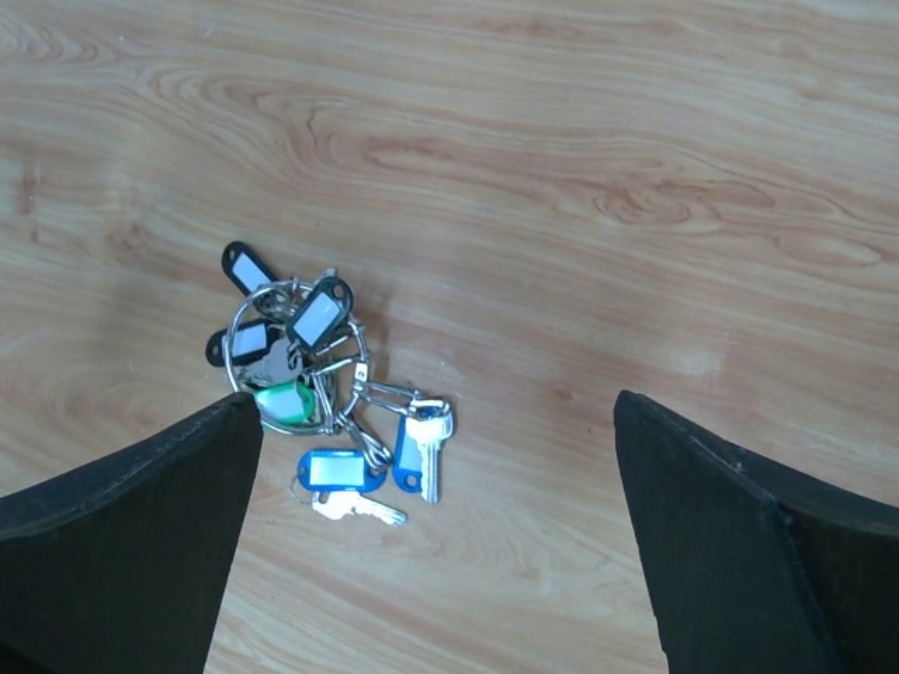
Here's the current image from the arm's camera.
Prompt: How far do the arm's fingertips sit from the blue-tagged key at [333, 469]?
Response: 18.8 centimeters

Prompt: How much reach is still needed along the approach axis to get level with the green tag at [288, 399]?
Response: 10.0 centimeters

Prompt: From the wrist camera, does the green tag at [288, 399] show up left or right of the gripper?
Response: Left

